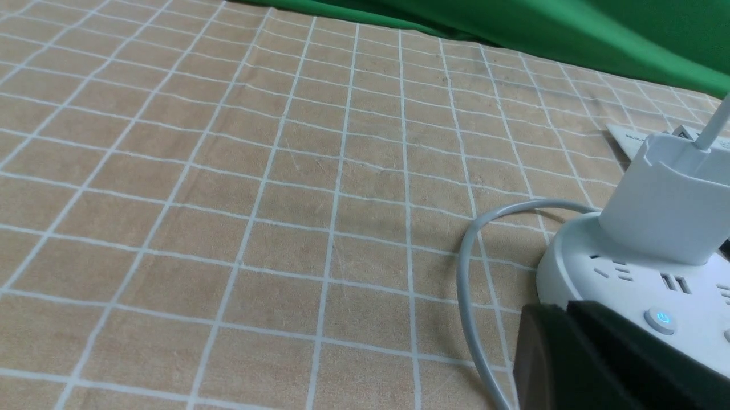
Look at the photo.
Prompt: Tell me the distance between the camera and the spot at (661, 54). Measure in centimetres. Just the number.
Response: 57.4

Prompt: Figure out whether the spot at (547, 317) or the spot at (414, 173) is nearer the camera.
Response: spot at (547, 317)

Prompt: Compared to the spot at (159, 233), how much farther from the lens is the spot at (60, 29) (centimetres)? Just the number.
Response: 15.5

Prompt: I want to know how far the spot at (467, 203) is from the camera. Measure in centimetres. Just the number.
Response: 35.3

Prompt: Is the spot at (442, 346) more distant from the camera than 10 centimeters? Reply YES or NO.
Response: YES

Prompt: Not the pixel distance, the real one: how far is the spot at (442, 346) from the spot at (159, 233) (centimetres)? Just the number.
Response: 16.3

